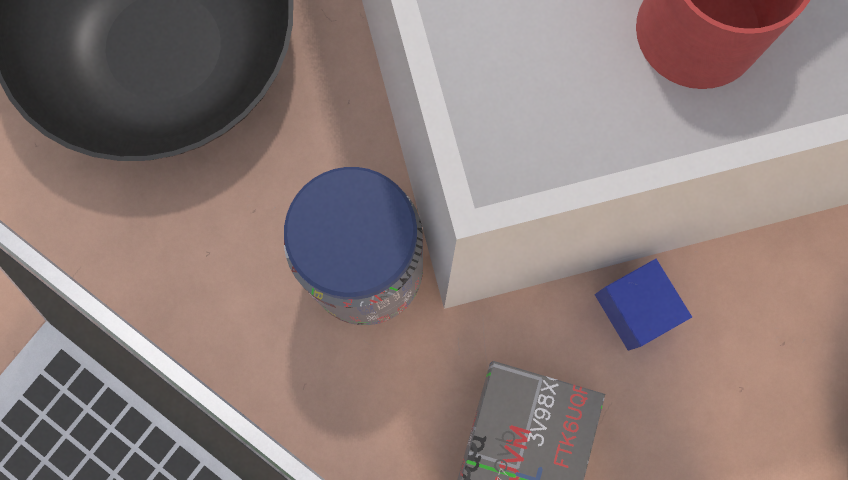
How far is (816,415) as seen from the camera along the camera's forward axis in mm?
529

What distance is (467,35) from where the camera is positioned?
0.58m

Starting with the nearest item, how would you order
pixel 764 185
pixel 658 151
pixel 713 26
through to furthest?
pixel 764 185 < pixel 713 26 < pixel 658 151

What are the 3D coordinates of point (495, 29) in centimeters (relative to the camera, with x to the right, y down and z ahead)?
(4.8, -14.1, 57.7)

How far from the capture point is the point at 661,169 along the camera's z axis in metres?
0.33

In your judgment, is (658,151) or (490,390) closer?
(490,390)

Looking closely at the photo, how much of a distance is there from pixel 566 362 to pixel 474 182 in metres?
0.13

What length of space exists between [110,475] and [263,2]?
0.31 metres

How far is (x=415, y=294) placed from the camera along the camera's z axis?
534 mm

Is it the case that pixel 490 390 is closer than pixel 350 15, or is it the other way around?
pixel 490 390

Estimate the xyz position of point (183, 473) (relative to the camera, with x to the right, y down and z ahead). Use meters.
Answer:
(-0.143, 0.139, 0.511)

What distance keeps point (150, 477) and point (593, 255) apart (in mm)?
291

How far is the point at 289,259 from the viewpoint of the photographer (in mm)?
448

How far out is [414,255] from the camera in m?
0.45

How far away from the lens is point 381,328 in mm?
540

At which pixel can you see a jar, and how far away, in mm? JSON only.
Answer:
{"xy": [355, 244], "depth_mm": 431}

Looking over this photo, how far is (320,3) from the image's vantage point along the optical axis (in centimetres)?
58.4

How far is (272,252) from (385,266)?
5.69 inches
